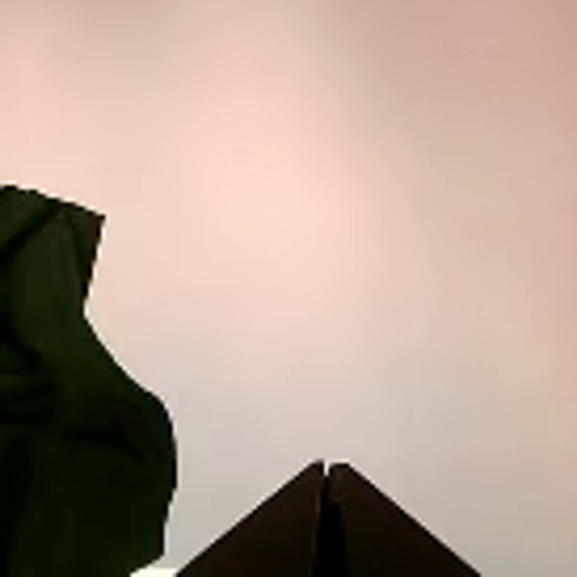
true distance the point at (503, 221) to the point at (103, 120):
18.5 centimeters.
depth to the point at (503, 221):
45.0 centimeters.
the point at (128, 532) camera distance:
42.4 centimeters.
the point at (103, 120) z-depth:
46.1 centimeters.
the point at (313, 128) depth value:
46.4 centimeters.
sensor-to-point at (330, 82) distance:
46.8 centimeters.
